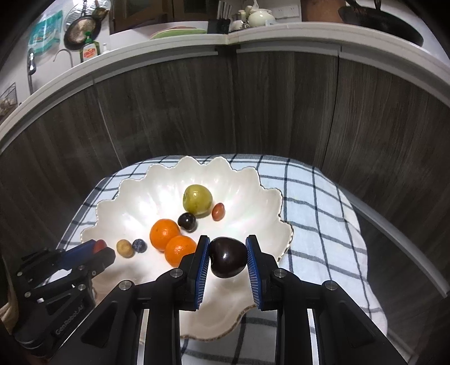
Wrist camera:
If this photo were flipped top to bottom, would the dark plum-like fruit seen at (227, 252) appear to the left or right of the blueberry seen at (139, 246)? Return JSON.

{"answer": "right"}

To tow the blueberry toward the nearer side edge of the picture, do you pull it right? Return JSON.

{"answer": "no"}

